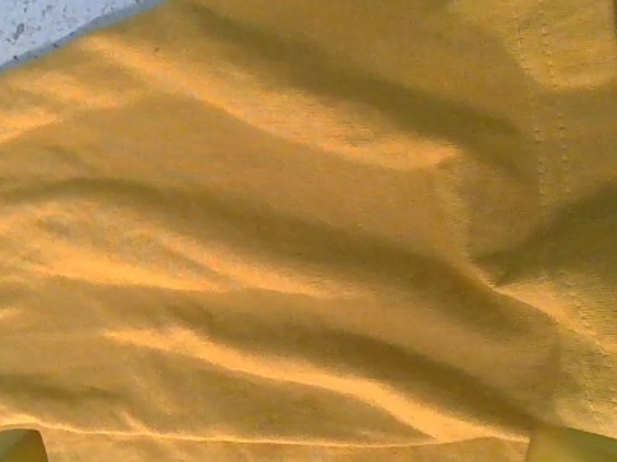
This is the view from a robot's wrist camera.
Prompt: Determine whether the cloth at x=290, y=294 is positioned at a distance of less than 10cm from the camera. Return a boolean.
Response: false

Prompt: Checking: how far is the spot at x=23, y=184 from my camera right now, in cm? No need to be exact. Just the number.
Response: 23

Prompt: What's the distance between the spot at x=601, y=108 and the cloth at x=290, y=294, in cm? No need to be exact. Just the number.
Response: 10

